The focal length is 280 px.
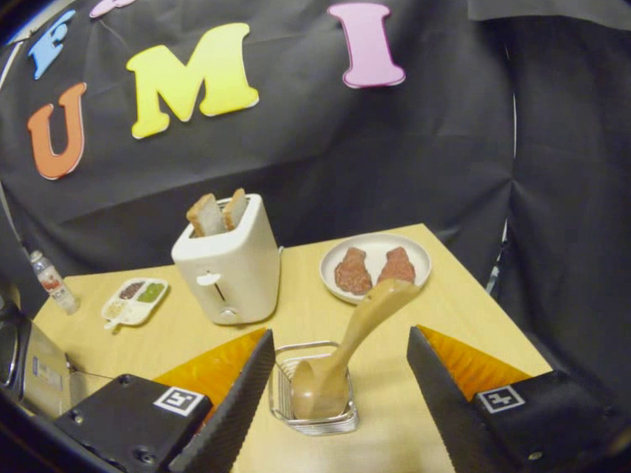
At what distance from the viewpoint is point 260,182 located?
2.185 feet

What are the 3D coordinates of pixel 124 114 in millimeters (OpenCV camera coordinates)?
(-535, -369, 531)

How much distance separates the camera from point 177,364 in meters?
0.337

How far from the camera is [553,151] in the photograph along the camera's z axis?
49.7 cm

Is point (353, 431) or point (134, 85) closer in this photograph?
point (353, 431)

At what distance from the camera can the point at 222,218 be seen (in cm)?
47.4

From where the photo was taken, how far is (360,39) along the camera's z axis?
52.0 centimetres

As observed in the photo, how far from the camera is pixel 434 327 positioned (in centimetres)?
33.5

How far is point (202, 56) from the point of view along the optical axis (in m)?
0.508

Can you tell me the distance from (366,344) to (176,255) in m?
0.295

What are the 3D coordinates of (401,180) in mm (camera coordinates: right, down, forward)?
(235, -176, 705)

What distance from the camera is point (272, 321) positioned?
0.408 metres

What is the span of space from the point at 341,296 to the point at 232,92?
0.590 meters

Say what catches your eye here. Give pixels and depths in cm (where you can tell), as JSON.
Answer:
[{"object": "bottle", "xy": [50, 277]}, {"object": "toaster", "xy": [228, 260], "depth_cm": 34.9}, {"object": "wooden spoon", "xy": [344, 357]}, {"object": "chopstick holder", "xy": [314, 427], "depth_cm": 19.2}, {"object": "small divided dish", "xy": [134, 302], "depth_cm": 47.5}]

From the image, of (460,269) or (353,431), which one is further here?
(460,269)

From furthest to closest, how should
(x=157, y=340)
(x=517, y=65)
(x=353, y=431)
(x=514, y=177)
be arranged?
(x=514, y=177), (x=517, y=65), (x=157, y=340), (x=353, y=431)

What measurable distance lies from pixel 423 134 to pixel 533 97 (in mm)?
390

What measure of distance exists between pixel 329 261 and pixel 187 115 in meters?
0.540
